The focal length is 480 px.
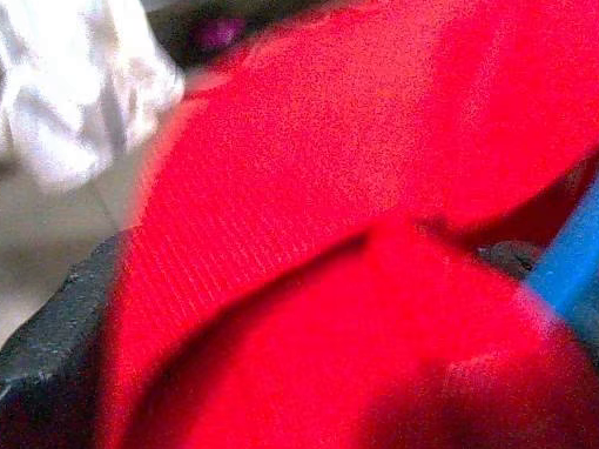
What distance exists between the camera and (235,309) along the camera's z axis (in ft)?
0.209

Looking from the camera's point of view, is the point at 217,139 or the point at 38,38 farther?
the point at 38,38

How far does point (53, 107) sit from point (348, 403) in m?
0.424

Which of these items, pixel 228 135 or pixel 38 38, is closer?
pixel 228 135

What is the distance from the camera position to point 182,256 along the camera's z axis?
0.065m

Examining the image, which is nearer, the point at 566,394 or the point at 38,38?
the point at 566,394

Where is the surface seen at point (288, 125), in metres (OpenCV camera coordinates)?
(-0.002, -0.016, 0.075)

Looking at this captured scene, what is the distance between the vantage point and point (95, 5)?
1.320ft

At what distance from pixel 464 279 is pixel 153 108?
0.401 m

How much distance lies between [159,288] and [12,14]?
419 mm

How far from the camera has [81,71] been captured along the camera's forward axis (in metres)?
0.418

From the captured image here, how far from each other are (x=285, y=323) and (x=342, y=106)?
0.035 meters

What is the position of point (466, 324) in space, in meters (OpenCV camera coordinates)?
(0.023, 0.014, 0.065)

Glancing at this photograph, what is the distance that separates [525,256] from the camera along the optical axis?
0.266 feet

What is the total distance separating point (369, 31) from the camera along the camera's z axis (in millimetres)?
81

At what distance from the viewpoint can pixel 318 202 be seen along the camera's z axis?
7.0 cm

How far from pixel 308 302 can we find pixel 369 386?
0.047 feet

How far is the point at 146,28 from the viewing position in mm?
404

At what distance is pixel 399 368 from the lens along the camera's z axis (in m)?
0.066

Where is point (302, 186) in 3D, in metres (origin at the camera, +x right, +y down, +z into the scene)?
(0.000, -0.005, 0.071)

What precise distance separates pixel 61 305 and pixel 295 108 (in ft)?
0.149
